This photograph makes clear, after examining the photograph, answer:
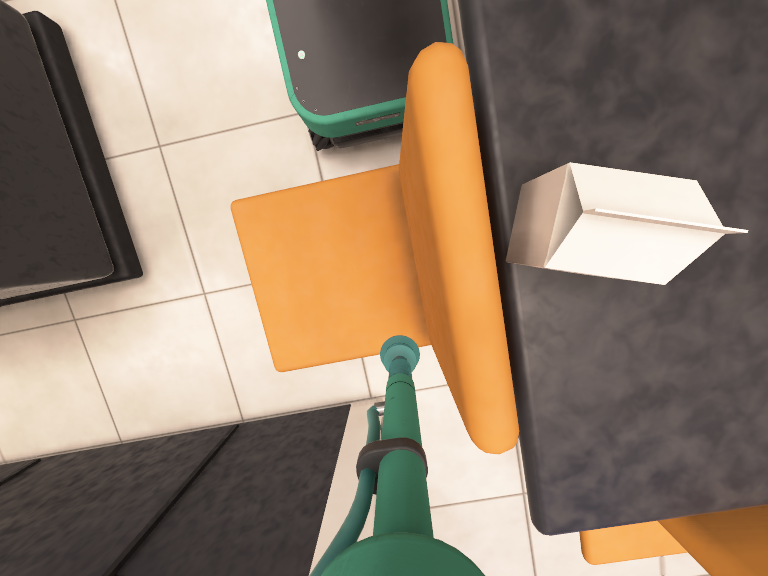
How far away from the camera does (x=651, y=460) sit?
0.392 meters

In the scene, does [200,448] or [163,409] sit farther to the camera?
[163,409]

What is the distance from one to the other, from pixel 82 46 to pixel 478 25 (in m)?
1.548

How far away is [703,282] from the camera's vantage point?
35.2 centimetres

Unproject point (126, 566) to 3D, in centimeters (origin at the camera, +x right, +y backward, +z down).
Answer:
(-63.9, -67.4, 69.2)

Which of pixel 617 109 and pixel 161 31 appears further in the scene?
pixel 161 31

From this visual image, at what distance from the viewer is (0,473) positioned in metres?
1.215

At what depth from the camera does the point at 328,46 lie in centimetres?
76.6

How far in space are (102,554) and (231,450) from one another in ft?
1.217

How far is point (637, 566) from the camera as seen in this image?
131.1 cm

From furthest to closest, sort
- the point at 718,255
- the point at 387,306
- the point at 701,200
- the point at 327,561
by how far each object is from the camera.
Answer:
1. the point at 387,306
2. the point at 718,255
3. the point at 701,200
4. the point at 327,561

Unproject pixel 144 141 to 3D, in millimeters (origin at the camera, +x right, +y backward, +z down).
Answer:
(-940, -1066, -575)

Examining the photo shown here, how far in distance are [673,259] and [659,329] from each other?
0.181 m

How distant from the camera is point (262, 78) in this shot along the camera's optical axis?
3.350 ft

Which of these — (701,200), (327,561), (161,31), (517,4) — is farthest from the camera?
(161,31)

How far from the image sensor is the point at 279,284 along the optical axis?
2.136ft

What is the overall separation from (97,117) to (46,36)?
250 mm

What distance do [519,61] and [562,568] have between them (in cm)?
204.5

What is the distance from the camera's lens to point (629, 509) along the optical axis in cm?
40.5

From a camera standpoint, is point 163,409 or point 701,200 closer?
point 701,200

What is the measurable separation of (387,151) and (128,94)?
101.6cm

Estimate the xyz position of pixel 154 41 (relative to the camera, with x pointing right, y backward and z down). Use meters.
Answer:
(-0.854, -1.010, -0.918)

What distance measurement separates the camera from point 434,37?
75.7 centimetres
